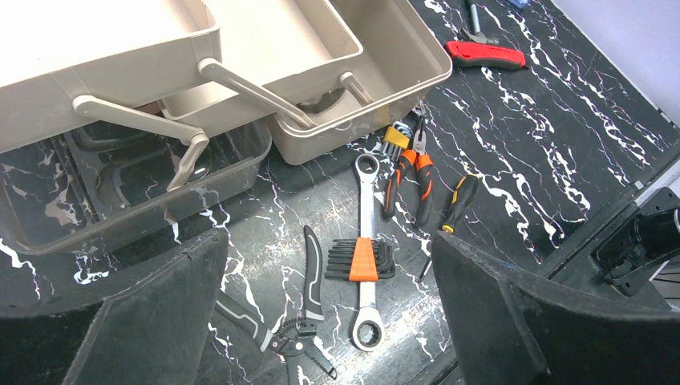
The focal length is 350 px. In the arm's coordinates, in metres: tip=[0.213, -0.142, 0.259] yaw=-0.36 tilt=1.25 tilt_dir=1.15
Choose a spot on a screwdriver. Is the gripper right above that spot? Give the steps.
Screwdriver: at (468, 184)
Spot straight below the gripper: (284, 293)
Error right in the image ~ 0.231 m
Error up in the image ~ 0.140 m
Image right, in the arm's axes = (cos(yaw), sin(yaw)) = (cos(-0.36), sin(-0.36)) = (0.936, -0.352)
Image up, in the arm's axes = (-sin(yaw), cos(yaw)) = (0.352, 0.936)
Move = error right * image right + error up * image up = 0.231 * (0.936, -0.352) + 0.140 * (0.352, 0.936) = (0.265, 0.050) m
Target = tip + move = (0.213, -0.142) + (0.265, 0.050) = (0.478, -0.092) m
Length of the move = sqrt(0.265**2 + 0.050**2) = 0.270 m
Lined up (within 0.02 m)? 0.270 >= 0.02, so no
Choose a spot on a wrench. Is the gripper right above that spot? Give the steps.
Wrench: at (366, 164)
Spot straight below the gripper: (284, 293)
Error right in the image ~ 0.097 m
Error up in the image ~ 0.163 m
Image right, in the arm's axes = (cos(yaw), sin(yaw)) = (cos(-0.36), sin(-0.36)) = (0.936, -0.352)
Image up, in the arm's axes = (-sin(yaw), cos(yaw)) = (0.352, 0.936)
Move = error right * image right + error up * image up = 0.097 * (0.936, -0.352) + 0.163 * (0.352, 0.936) = (0.148, 0.118) m
Target = tip + move = (0.213, -0.142) + (0.148, 0.118) = (0.361, -0.024) m
Length of the move = sqrt(0.148**2 + 0.118**2) = 0.189 m
Lined up (within 0.02 m)? 0.189 >= 0.02, so no
